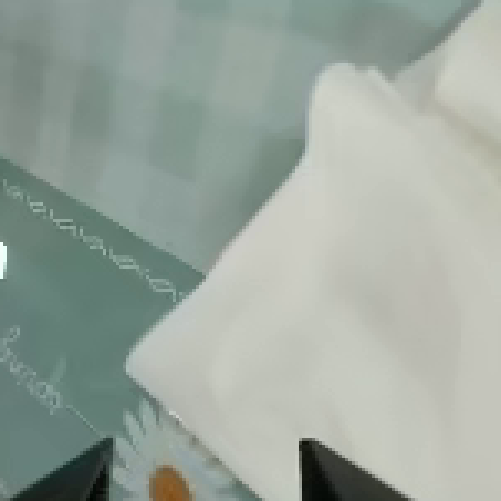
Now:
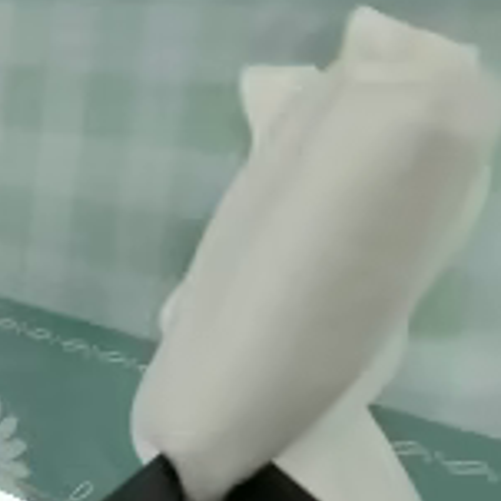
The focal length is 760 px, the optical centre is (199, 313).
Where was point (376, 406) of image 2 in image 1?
out of view
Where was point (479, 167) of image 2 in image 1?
out of view
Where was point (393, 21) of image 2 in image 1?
out of view
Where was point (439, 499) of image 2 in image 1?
out of view
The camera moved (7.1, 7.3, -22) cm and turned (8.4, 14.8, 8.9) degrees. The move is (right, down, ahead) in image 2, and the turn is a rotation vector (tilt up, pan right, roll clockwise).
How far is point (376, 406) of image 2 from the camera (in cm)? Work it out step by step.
Match in image 1: out of view, so can't triangulate
Depth by eye ~ 41.8 cm
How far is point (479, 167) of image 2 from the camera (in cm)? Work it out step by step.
Match in image 1: out of view, so can't triangulate
Depth by eye ~ 36.8 cm
